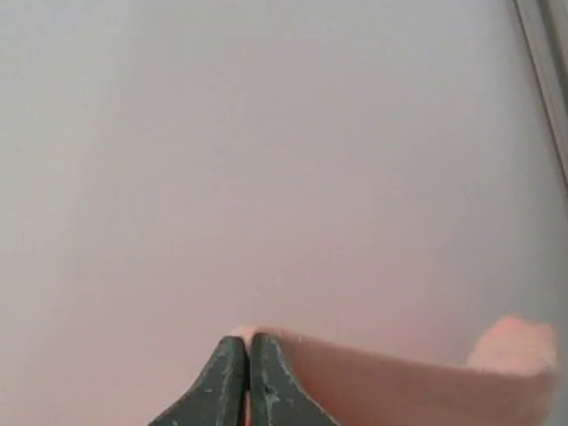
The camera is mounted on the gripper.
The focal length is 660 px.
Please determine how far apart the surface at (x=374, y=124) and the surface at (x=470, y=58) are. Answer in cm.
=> 9.4 centimetres
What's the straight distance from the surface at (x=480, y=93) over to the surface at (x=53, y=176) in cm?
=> 36.7 centimetres
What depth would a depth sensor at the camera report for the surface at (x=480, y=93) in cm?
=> 57.3 centimetres
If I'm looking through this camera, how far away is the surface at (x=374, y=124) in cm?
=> 57.1 centimetres
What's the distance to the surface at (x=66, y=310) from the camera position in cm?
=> 60.3 centimetres
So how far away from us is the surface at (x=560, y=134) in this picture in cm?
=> 57.7 centimetres
